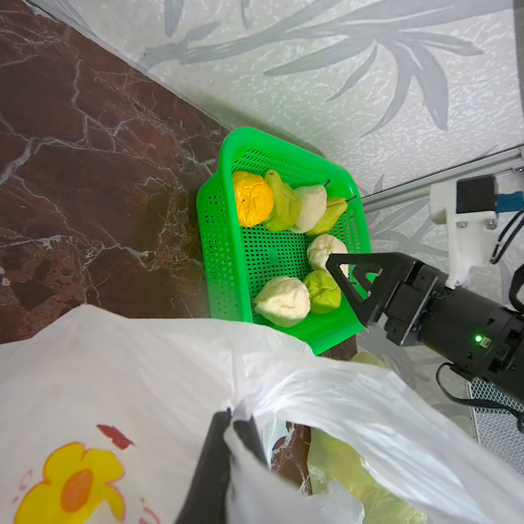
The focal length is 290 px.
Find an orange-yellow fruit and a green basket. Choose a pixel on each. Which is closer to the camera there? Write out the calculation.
Orange-yellow fruit: at (253, 193), depth ~ 38.2 cm
Green basket: at (236, 246), depth ~ 29.8 cm
Comparison: 29.8 < 38.2
Closer: green basket
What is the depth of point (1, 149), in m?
0.251
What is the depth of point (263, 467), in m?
0.070
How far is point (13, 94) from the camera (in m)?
0.264
